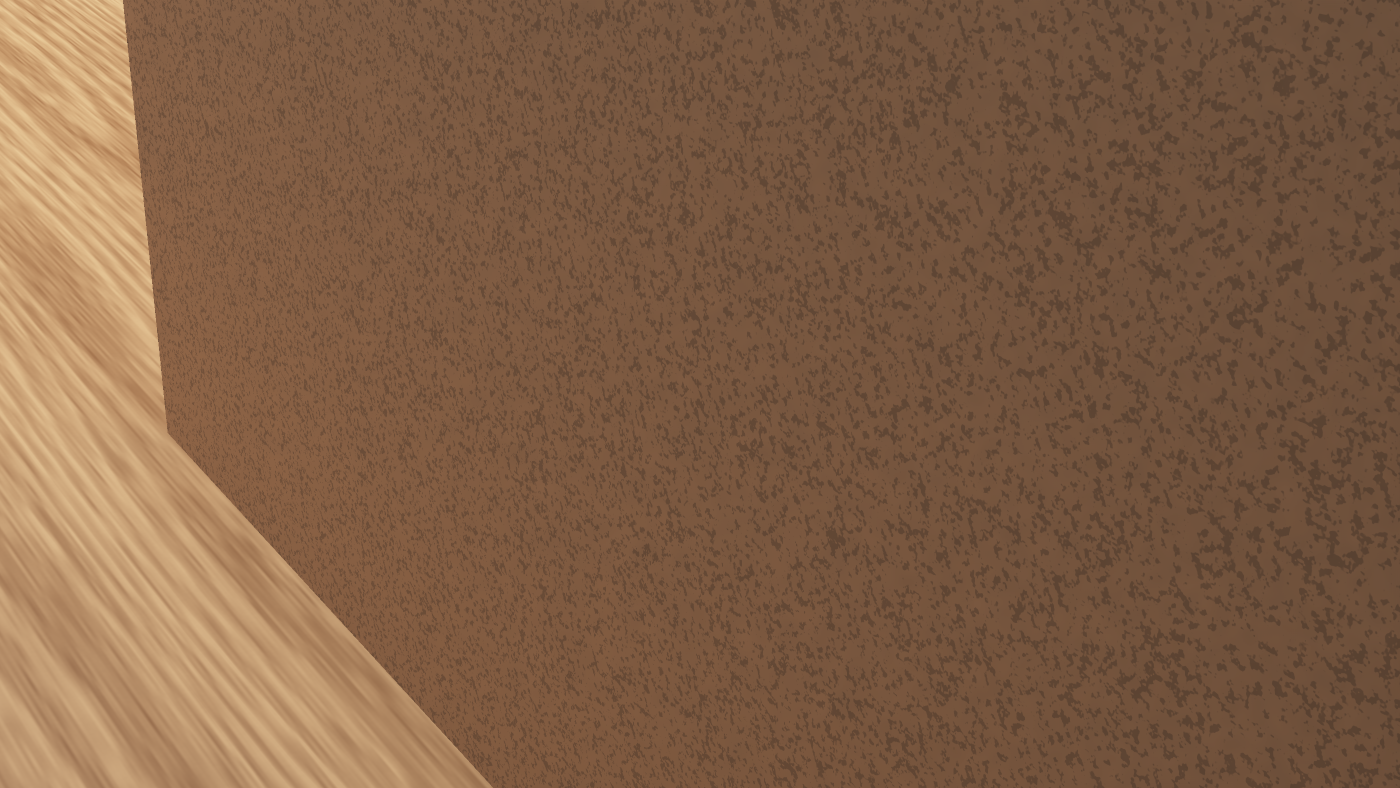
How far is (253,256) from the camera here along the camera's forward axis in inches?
11.05

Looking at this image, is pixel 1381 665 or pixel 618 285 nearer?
pixel 1381 665

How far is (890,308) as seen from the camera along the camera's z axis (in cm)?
16.0

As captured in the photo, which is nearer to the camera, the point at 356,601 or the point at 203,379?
the point at 356,601

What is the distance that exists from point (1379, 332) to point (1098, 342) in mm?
25

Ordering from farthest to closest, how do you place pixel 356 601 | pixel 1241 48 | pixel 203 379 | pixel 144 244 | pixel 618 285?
pixel 144 244 → pixel 203 379 → pixel 356 601 → pixel 618 285 → pixel 1241 48

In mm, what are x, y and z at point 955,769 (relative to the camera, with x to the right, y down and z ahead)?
(23, 33, 168)

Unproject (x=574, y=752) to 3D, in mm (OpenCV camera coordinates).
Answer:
(-15, 44, 231)

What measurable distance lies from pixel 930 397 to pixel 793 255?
0.020 m

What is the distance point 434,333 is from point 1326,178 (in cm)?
13.6

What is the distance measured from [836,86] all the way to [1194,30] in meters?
0.039

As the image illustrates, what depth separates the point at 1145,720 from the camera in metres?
0.146

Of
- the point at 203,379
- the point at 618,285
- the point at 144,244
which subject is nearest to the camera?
the point at 618,285

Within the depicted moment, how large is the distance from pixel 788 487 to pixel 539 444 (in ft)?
0.159

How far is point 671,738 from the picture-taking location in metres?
0.210

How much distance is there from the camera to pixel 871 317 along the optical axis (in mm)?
162

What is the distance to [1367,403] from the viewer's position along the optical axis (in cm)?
12.2

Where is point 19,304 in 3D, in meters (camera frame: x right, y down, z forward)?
(-0.138, -0.018, 0.382)

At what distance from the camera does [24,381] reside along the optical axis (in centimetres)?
35.2

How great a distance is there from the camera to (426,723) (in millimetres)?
267

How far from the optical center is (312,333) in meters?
0.269

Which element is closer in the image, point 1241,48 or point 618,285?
point 1241,48

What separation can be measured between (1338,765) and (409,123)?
13.7 cm
